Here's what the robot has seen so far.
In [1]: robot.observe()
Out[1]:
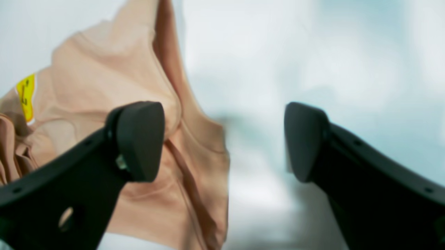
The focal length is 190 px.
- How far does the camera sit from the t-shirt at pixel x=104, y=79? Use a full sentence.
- The z-distance from the camera to the t-shirt at pixel x=104, y=79 is 13.7 centimetres.
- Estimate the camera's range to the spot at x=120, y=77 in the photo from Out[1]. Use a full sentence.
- Looking through the camera, the spot at x=120, y=77 in the photo from Out[1] is about 13.2 centimetres away.
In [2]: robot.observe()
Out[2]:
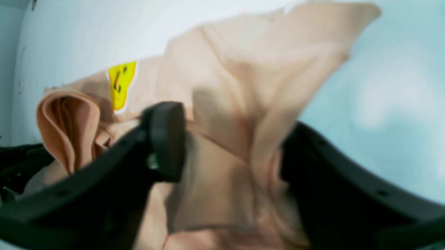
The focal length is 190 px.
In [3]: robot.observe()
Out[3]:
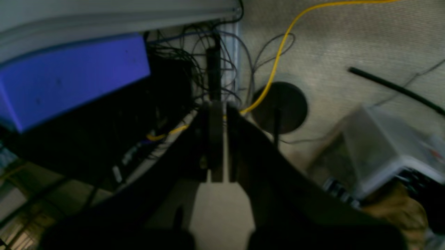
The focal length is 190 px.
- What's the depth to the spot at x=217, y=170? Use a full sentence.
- From the lens, the spot at x=217, y=170 is about 9.7 centimetres away.
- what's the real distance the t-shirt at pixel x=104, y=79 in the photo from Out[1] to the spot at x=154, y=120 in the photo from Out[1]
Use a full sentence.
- The segment joining the t-shirt at pixel x=104, y=79 in the photo from Out[1] and the spot at x=154, y=120 in the photo from Out[1] has a length of 7.7 centimetres.
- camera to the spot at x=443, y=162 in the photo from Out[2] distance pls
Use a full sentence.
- Relative to the camera, the spot at x=443, y=162 in the photo from Out[2] sits at a depth of 7.5 centimetres.
